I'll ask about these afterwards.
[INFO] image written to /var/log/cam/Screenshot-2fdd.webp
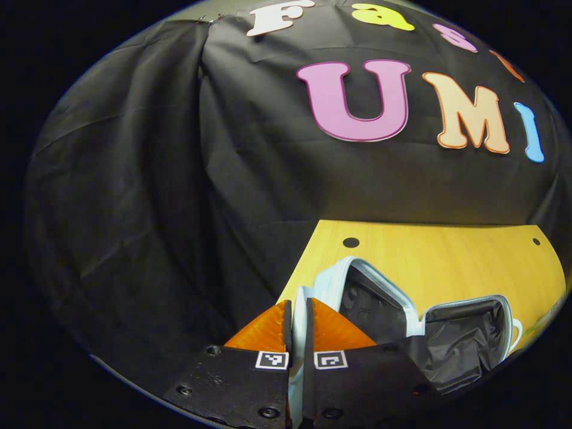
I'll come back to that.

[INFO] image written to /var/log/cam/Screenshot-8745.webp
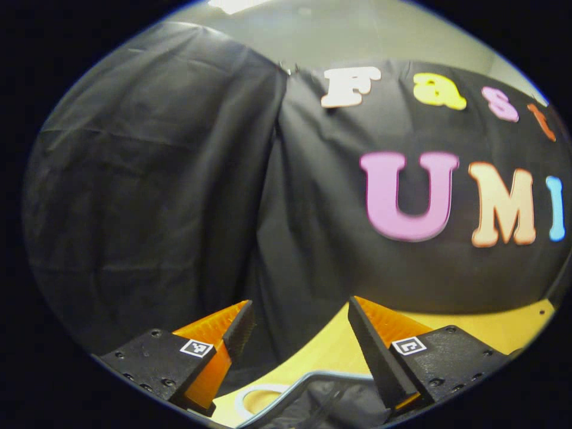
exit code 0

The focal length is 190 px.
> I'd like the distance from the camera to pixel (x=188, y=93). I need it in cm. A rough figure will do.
45
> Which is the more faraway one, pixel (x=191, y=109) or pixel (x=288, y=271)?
pixel (x=288, y=271)
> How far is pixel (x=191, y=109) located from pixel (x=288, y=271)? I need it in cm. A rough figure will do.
76
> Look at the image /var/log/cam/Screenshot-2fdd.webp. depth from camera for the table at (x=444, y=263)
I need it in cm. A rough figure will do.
39
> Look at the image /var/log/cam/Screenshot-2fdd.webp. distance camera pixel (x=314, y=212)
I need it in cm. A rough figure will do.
72
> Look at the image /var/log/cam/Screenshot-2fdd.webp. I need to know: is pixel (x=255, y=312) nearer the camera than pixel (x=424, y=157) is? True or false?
False
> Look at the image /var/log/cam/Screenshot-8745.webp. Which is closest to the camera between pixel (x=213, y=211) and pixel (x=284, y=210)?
pixel (x=213, y=211)
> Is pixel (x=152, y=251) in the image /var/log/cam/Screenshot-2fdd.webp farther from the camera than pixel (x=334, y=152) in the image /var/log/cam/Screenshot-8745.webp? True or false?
False
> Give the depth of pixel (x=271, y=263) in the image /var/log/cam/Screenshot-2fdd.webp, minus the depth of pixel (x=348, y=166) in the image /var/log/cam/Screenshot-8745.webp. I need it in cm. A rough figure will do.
30
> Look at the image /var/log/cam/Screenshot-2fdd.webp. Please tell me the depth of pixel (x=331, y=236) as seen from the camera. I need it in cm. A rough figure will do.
63
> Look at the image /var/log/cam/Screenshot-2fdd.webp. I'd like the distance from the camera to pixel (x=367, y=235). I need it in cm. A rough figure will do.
59
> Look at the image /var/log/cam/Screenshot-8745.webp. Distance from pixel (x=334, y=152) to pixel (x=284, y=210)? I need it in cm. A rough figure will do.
31
